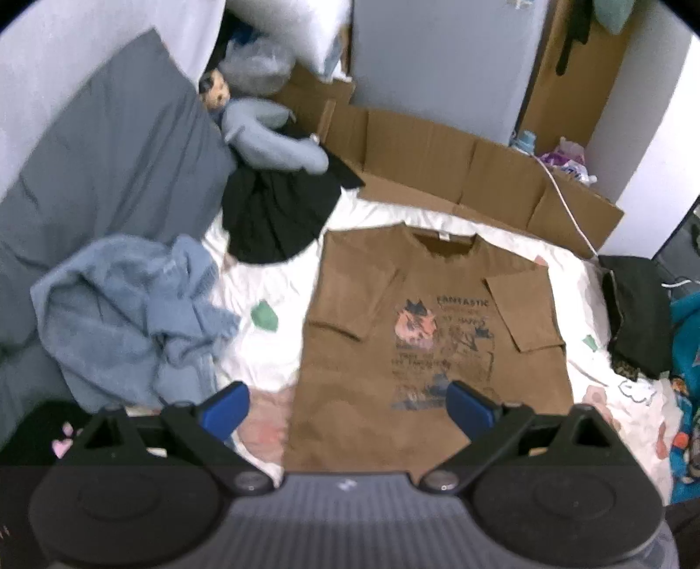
Judging from the image, how far is the white printed sheet at pixel (271, 280) from the grey neck pillow at pixel (267, 135)?
Answer: ~32 centimeters
Judging from the image, how far is the crumpled light-blue garment at pixel (127, 315) from the black garment at pixel (275, 218)?
Answer: ~36 centimeters
Judging from the image, how far is the surface at (462, 97) from the surface at (112, 175)?
Answer: ~78 centimeters
Judging from the image, how far is the surface at (226, 207) from the surface at (196, 495)?
Answer: ~69 centimeters
Judging from the image, how far is the surface at (507, 76) from the surface at (587, 117)?
Answer: ~38 centimeters
Estimate the camera's range to the crumpled light-blue garment at pixel (127, 315).
Answer: I'd say 44 centimeters.
